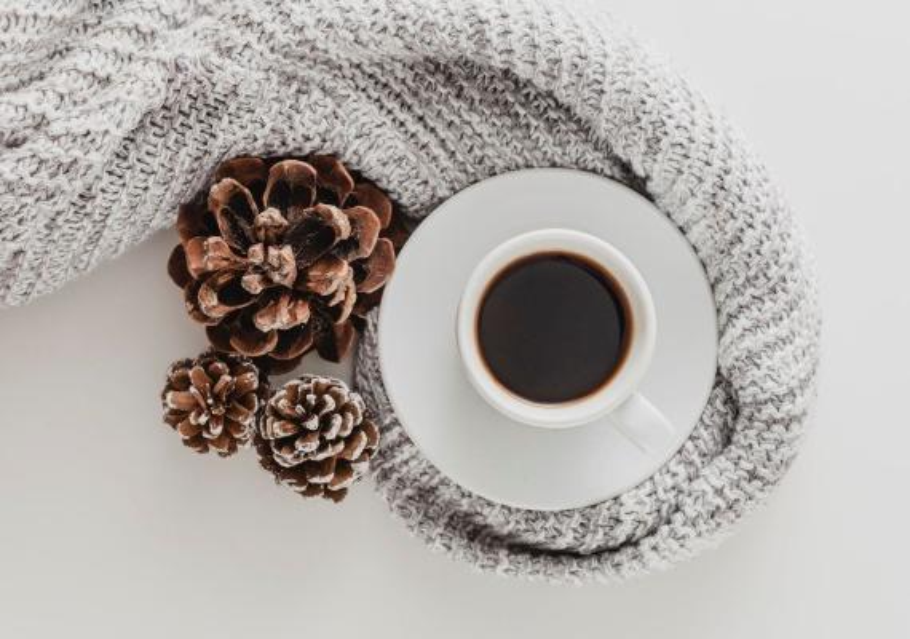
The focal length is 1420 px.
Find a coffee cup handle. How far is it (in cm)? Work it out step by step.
Location: (642, 424)
Edge pixels: (620, 404), (664, 441)
Size in pixels = √((664 − 620)² + (441 − 404)²) = 57 px
Real size ≈ 2.3 cm
Depth = focal length × real size / size in pixels = 1420 × 2.3 / 57 = 57.3 cm
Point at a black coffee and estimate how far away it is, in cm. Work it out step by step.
Location: (553, 328)
Edge pixels: (478, 333), (628, 321)
Size in pixels = √((628 − 478)² + (333 − 321)²) = 150 px
Real size ≈ 6.3 cm
Depth = focal length × real size / size in pixels = 1420 × 6.3 / 150 = 59.6 cm
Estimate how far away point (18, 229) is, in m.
0.584
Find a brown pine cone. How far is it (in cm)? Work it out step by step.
Location: (283, 257)
Edge pixels: (184, 296), (395, 216)
Size in pixels = √((395 − 184)² + (296 − 216)²) = 226 px
Real size ≈ 9.3 cm
Depth = focal length × real size / size in pixels = 1420 × 9.3 / 226 = 58.4 cm
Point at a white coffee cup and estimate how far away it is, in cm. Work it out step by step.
Location: (620, 381)
Edge pixels: (492, 250), (660, 448)
Size in pixels = √((660 − 492)² + (448 − 250)²) = 260 px
Real size ≈ 10.5 cm
Depth = focal length × real size / size in pixels = 1420 × 10.5 / 260 = 57.3 cm
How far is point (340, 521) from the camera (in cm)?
64.4
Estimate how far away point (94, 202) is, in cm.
59.2
